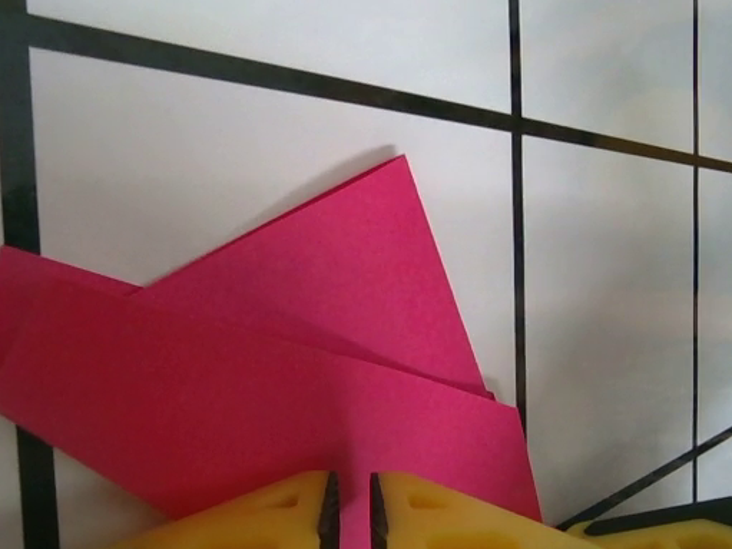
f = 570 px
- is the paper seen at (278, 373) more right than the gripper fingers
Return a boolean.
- False
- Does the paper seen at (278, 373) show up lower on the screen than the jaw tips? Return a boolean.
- False.
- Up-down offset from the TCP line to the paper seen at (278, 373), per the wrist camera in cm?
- Up by 2.2 cm.
